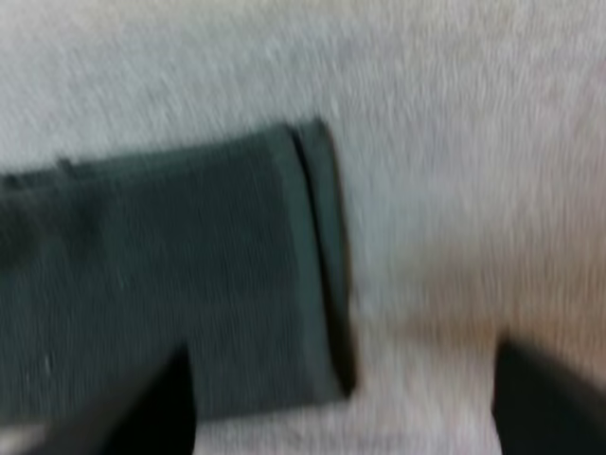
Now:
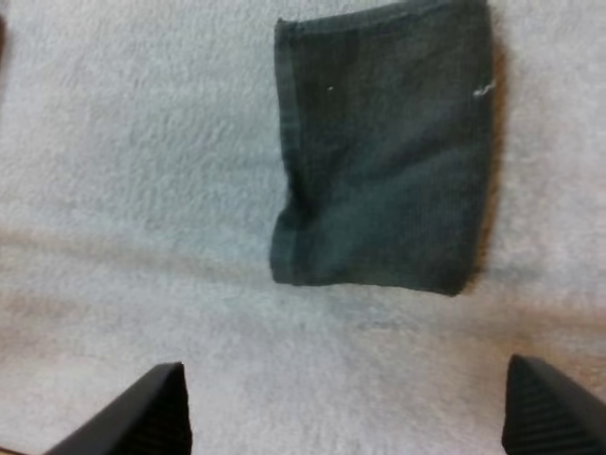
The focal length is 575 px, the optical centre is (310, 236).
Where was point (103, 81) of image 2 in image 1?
out of view
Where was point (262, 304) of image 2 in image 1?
out of view
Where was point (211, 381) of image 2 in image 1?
out of view
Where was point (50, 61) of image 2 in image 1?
out of view
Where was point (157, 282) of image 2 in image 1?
out of view
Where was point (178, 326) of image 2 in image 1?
out of view
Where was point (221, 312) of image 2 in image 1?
out of view
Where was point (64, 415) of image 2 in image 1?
out of view
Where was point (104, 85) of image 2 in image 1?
out of view
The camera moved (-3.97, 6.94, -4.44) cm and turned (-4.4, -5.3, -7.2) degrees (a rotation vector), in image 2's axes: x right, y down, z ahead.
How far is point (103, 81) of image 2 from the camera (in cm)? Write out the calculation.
Same point in image 1: out of view, so can't triangulate
Estimated depth ≈ 41.8 cm
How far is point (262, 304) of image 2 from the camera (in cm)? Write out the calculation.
Same point in image 1: out of view, so can't triangulate
Estimated depth ≈ 34.9 cm
